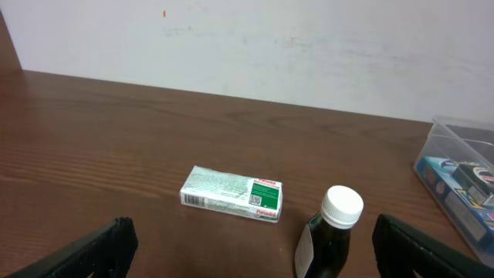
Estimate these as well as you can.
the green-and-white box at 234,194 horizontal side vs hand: left
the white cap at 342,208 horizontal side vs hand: right
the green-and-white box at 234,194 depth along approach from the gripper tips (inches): 6.8
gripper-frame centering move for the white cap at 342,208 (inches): right 2.8 and down 2.4
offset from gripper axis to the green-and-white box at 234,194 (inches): left 0.7 and down 4.8
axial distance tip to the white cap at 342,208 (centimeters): 7.9
